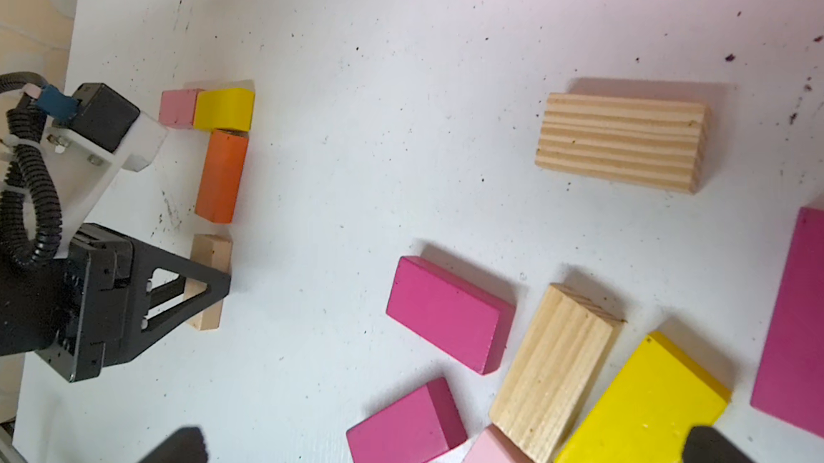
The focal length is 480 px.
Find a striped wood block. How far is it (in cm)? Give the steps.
Location: (621, 141)
Endpoints: (541, 123), (704, 149)
Span in pixels = √((704 - 541)² + (149 - 123)²) = 165 px
Real span ≈ 6.0 cm
Distance = focal length · real span / span in pixels = 480 · 6.0 / 165 = 17.5 cm
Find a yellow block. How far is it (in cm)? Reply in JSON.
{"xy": [224, 108], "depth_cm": 35.1}
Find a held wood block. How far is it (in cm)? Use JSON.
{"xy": [208, 314], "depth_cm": 33.3}
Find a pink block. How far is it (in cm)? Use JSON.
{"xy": [180, 108], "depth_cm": 38.7}
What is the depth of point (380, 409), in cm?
24.9
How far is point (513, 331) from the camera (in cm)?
21.3
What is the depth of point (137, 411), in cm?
39.2
